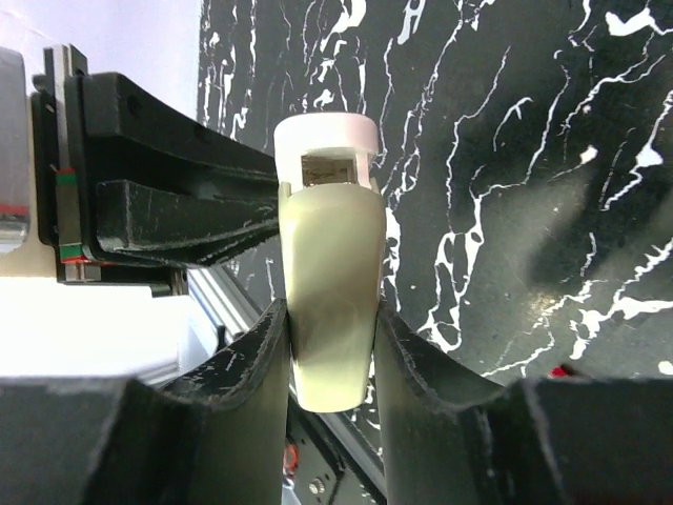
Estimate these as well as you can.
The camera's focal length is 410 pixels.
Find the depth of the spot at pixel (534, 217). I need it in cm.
Looks like 19.1 centimetres.
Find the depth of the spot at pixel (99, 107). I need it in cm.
Looks like 13.0 centimetres.
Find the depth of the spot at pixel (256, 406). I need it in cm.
Looks like 8.2 centimetres.
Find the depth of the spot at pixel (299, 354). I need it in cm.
Looks like 13.9 centimetres.
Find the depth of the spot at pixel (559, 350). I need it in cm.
Looks like 19.3 centimetres.
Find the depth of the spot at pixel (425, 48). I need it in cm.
Looks like 22.0 centimetres.
